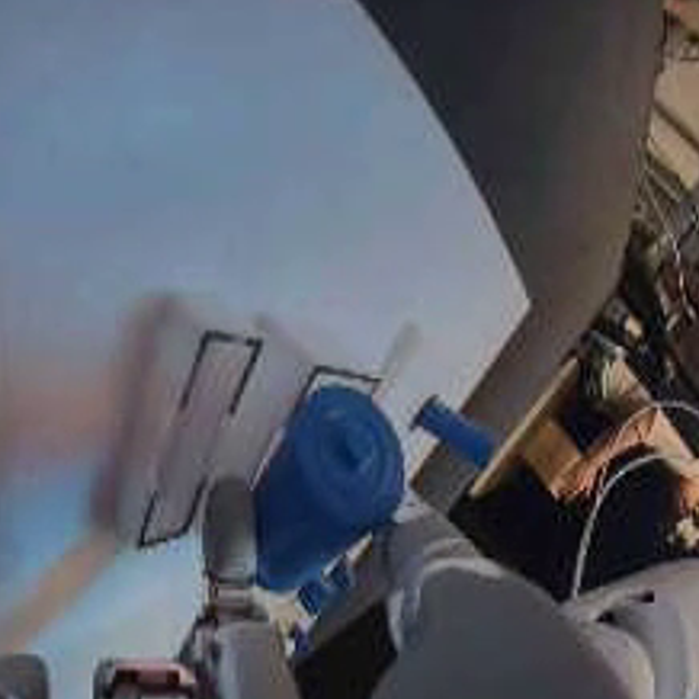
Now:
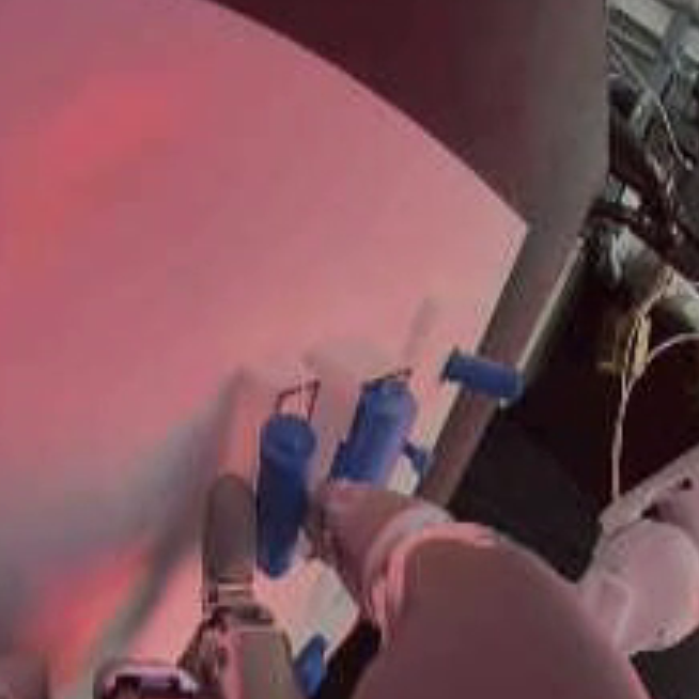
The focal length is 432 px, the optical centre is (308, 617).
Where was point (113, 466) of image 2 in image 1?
out of view
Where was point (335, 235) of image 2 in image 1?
[321, 194]
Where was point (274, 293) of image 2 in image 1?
[234, 225]
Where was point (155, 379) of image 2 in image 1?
[64, 265]
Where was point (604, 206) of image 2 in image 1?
[606, 325]
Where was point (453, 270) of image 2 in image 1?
[447, 310]
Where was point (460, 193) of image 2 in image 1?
[470, 227]
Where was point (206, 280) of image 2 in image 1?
[151, 168]
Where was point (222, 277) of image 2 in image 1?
[172, 174]
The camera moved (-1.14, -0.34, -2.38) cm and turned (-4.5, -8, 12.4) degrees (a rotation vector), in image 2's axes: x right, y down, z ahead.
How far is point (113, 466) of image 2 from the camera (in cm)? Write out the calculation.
Same point in image 1: out of view, so can't triangulate
Depth by eye ≈ 8.8 cm
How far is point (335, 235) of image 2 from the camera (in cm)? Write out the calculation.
Same point in image 1: (321, 194)
Lens distortion: too large to triangulate
Depth by eye ≈ 10.3 cm
